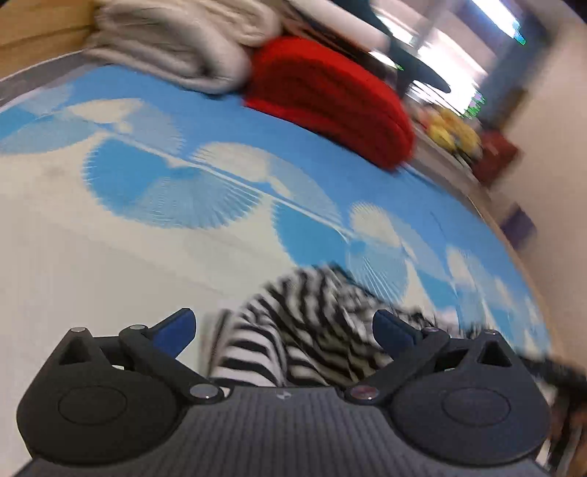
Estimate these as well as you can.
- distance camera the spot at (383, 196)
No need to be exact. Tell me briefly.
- Roughly 0.69 m from the viewpoint.
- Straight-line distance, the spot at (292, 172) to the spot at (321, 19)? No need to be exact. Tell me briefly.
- ~0.55 m
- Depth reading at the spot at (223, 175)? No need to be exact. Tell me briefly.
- Close to 0.43 m.
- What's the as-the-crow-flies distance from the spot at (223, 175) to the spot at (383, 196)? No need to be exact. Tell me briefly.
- Somewhere around 0.45 m.
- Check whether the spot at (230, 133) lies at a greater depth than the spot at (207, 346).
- Yes.
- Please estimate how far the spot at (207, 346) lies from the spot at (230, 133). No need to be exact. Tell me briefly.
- Close to 0.46 m.
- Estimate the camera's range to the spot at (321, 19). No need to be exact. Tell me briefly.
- About 0.62 m.
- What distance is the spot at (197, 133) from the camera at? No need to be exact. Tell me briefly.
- The depth is 0.49 m.
